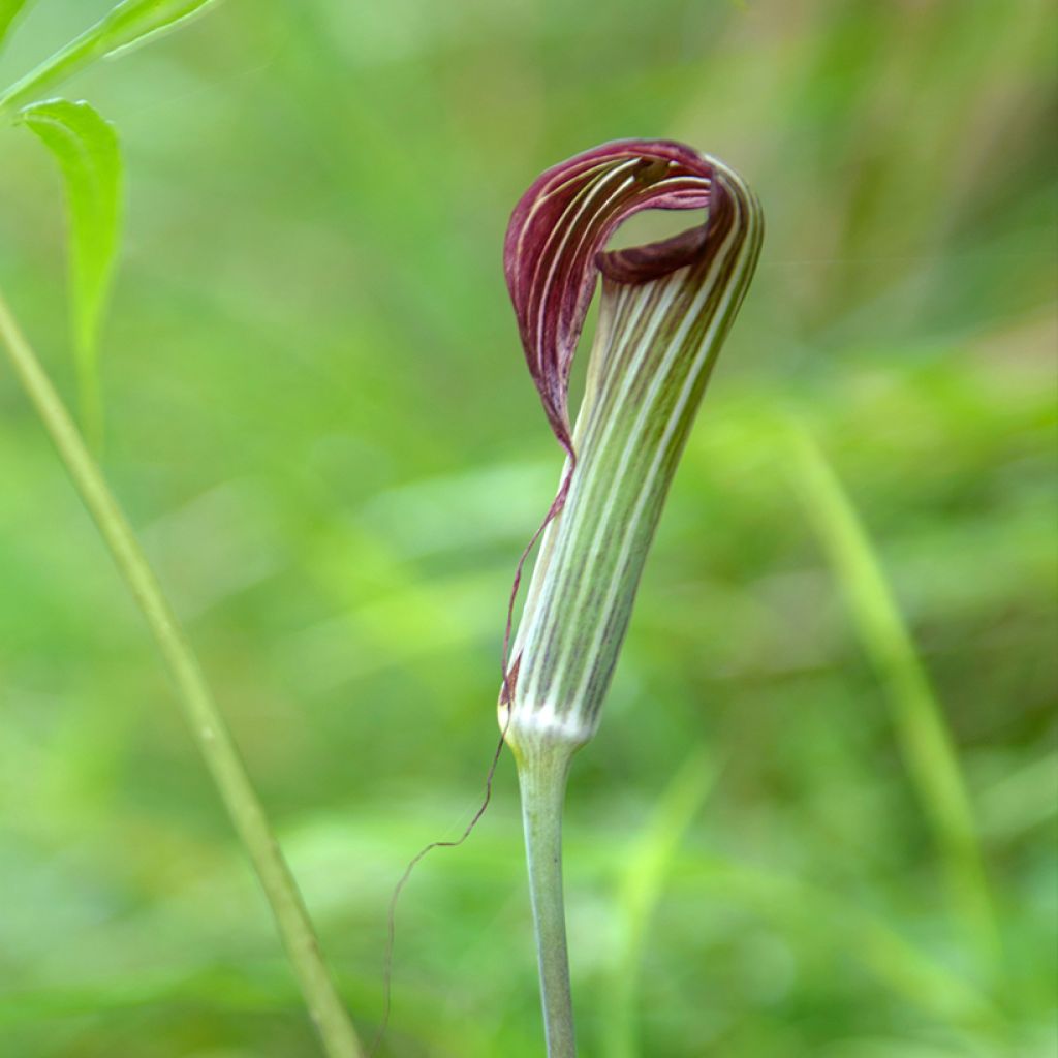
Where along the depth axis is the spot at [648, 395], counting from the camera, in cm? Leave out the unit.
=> 35.2
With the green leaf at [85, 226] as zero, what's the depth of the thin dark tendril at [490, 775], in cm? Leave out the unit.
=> -5.7
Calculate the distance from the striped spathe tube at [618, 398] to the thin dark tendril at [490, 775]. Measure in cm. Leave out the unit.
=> 7.3
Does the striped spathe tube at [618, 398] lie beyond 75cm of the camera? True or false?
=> False
